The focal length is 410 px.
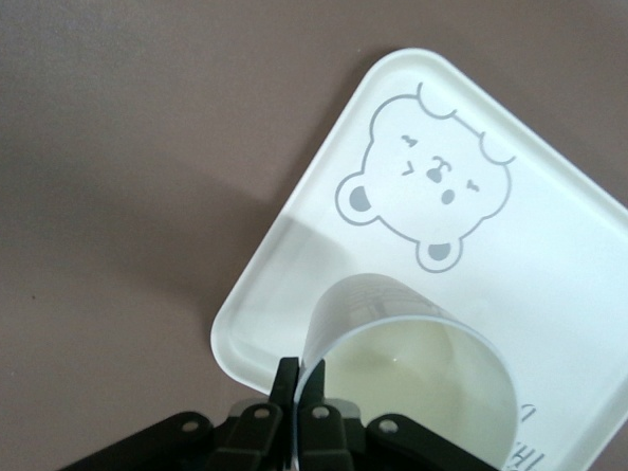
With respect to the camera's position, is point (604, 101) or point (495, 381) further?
point (604, 101)

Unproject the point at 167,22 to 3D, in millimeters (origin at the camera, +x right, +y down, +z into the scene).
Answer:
(-75, -109, 212)

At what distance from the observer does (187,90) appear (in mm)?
220

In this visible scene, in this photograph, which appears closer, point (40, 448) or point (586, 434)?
point (40, 448)

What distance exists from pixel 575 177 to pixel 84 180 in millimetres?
289

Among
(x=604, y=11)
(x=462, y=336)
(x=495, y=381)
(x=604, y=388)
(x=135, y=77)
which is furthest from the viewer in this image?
(x=604, y=388)

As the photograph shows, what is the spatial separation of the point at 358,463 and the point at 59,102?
219 millimetres

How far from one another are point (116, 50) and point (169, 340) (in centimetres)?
16.2

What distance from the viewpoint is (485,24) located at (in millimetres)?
234

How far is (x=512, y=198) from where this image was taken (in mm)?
256

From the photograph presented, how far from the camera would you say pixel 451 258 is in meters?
0.259

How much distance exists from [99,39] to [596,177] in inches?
12.06

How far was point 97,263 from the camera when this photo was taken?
0.765 ft

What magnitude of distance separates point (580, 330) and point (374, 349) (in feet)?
0.545

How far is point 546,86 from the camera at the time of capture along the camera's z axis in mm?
246

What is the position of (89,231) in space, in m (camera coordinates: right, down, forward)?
(-0.124, -0.002, 0.229)

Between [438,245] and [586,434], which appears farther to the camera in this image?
[586,434]

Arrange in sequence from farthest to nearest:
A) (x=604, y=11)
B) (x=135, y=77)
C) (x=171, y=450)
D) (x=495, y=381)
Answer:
(x=604, y=11) → (x=135, y=77) → (x=495, y=381) → (x=171, y=450)

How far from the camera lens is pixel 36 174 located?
21.9 centimetres

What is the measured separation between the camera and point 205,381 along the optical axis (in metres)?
0.257

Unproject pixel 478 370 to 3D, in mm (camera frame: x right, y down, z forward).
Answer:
(69, 57, 169)

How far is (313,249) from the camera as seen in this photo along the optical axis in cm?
24.4

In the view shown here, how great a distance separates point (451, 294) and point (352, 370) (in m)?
0.090
